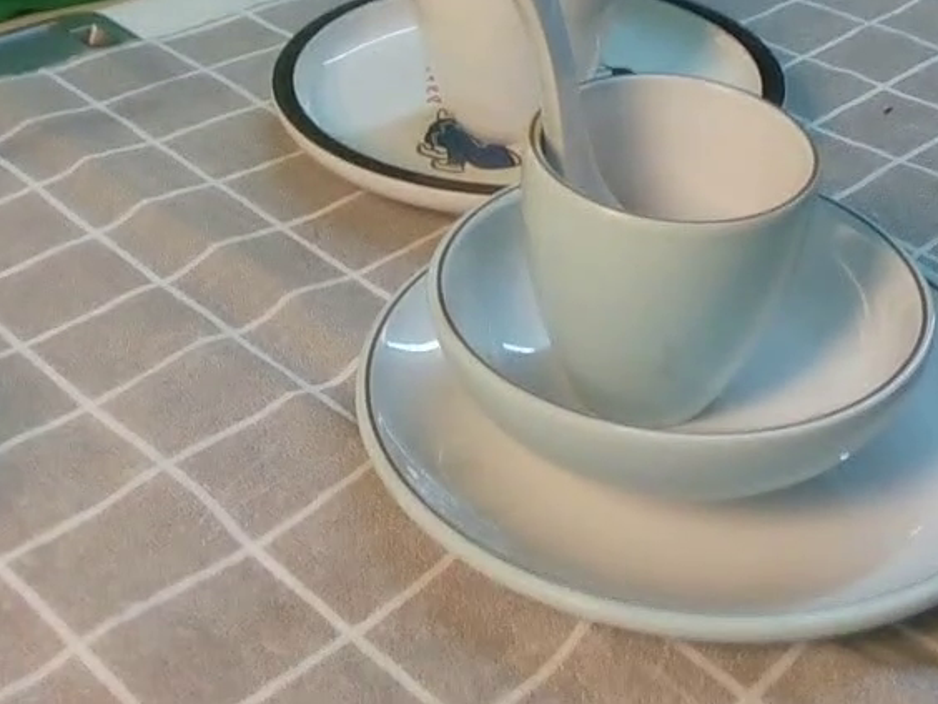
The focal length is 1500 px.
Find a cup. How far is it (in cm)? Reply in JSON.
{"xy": [662, 272], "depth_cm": 35.1}
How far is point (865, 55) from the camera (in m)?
0.629
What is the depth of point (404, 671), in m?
0.337
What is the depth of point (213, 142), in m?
0.556
